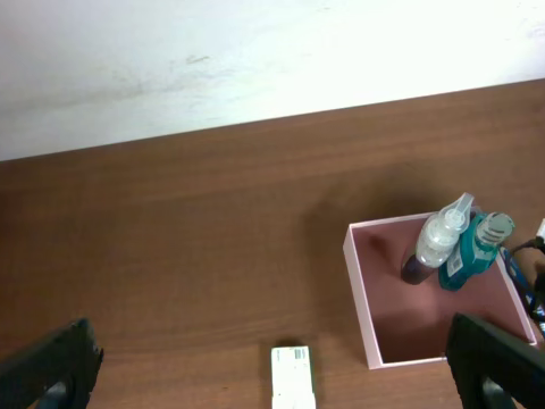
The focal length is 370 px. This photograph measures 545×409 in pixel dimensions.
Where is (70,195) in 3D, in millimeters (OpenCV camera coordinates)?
(-387, -16, 710)

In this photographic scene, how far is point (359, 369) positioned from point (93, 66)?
622mm

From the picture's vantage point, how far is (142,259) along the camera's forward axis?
63.5cm

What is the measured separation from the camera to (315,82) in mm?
683

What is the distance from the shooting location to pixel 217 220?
65.7 cm

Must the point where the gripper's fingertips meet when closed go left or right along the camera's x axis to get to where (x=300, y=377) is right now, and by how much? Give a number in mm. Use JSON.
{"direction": "right", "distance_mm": 38}

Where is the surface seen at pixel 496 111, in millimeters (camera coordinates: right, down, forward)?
(442, -182, 714)

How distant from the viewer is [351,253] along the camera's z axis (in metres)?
0.537

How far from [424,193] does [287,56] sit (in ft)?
1.101

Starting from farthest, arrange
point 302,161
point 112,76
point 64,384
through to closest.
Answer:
point 302,161, point 112,76, point 64,384

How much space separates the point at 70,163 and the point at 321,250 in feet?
1.747

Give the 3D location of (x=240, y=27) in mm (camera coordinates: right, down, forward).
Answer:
(-50, -271, 566)

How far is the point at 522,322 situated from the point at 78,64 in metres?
0.740

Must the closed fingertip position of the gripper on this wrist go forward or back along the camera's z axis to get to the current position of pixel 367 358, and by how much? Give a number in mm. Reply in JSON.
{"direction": "forward", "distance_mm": 421}

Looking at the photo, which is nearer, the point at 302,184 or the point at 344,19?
the point at 344,19

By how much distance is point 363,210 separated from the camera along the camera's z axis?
0.640m

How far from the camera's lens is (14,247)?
0.669 meters

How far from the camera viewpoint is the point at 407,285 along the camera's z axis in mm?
571

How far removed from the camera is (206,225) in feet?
2.147

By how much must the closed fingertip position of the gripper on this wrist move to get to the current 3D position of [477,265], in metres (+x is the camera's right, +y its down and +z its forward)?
(0.258, 0.043, 0.363)

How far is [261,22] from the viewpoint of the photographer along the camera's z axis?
0.562m

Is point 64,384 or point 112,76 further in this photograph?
point 112,76

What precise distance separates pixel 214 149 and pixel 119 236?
9.43 inches

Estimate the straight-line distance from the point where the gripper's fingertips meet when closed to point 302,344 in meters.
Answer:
0.487

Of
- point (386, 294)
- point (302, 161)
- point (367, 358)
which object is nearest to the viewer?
point (367, 358)

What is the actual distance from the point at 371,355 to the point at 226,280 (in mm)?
251
